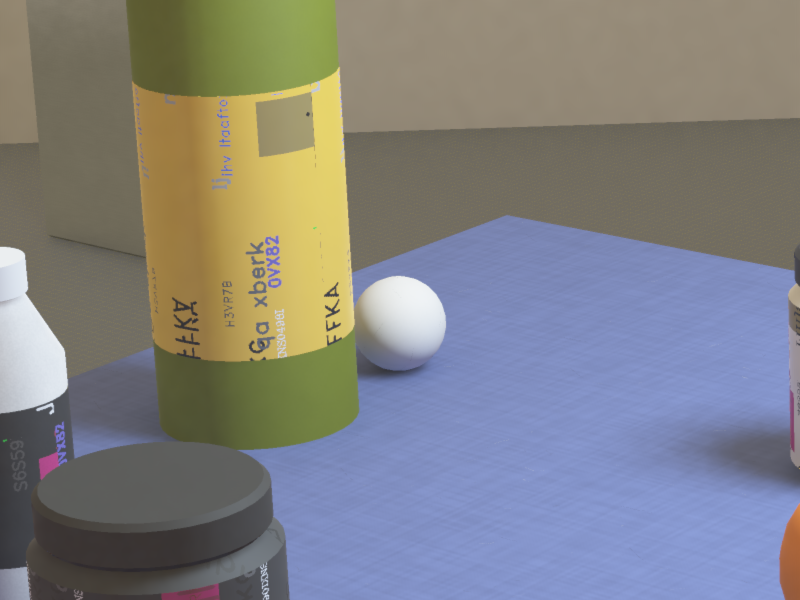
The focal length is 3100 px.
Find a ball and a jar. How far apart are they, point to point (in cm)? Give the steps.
Ball: at (399, 323), depth: about 138.4 cm
Jar: at (157, 527), depth: about 88.8 cm
Difference in the image plane: about 8.8 cm
Depth difference = 138.4 - 88.8 = 49.6 cm
Straight-line distance = sqrt(difference in the image plane^2 + depth difference^2) = sqrt(8.8^2 + 49.6^2) = 50.4 cm
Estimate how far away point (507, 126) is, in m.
4.671
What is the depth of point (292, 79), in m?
1.280
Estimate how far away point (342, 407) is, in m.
1.337
